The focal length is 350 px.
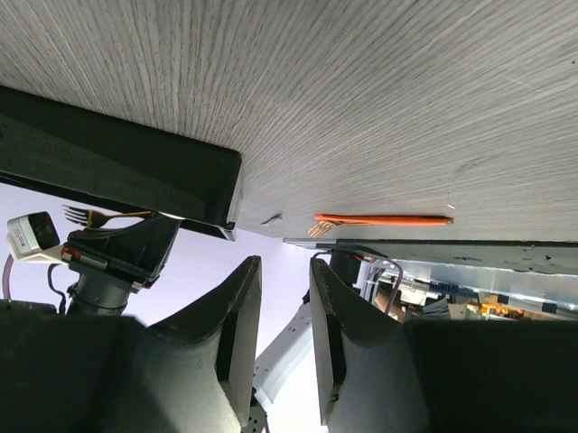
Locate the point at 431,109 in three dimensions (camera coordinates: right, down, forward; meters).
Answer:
(0.051, -0.039, 0.128)

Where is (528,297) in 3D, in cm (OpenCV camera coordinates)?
(52.3, 17.8, 76.7)

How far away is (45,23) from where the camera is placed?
0.443 ft

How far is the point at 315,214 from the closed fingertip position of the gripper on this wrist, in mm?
276

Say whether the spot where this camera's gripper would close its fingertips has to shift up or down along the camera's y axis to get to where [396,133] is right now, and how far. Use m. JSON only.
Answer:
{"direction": "up", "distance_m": 0.054}

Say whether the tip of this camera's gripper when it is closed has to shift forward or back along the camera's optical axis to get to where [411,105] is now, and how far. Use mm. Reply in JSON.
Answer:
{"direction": "back", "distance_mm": 21}

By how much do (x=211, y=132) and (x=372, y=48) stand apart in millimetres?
132

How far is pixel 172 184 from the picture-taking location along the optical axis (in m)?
0.232

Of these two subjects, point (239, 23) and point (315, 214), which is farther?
point (315, 214)

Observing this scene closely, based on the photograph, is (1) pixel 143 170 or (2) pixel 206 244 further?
(2) pixel 206 244

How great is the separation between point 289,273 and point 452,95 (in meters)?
0.914

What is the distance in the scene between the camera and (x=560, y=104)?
0.107 meters

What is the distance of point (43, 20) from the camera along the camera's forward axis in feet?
0.437

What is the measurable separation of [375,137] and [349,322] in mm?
109

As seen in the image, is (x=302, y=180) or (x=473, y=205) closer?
(x=473, y=205)

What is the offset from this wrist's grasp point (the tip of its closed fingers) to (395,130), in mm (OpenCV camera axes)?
(48, -55, 2)

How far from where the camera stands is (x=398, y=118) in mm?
141

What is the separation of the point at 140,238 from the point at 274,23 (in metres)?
0.339

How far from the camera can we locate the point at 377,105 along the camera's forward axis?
0.444ft

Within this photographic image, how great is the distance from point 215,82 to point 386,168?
0.345 feet

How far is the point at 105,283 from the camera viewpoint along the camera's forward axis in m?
0.381

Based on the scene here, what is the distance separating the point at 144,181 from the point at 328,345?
19.0 cm

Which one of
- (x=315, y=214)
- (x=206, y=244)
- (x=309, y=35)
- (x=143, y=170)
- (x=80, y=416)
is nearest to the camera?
(x=80, y=416)

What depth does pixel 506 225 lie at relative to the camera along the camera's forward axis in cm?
26.2

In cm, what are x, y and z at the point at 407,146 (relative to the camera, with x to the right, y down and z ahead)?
(5.5, -3.3, 16.6)

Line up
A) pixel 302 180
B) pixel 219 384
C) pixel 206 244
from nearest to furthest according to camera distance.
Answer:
pixel 219 384
pixel 302 180
pixel 206 244

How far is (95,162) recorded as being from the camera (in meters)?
0.224
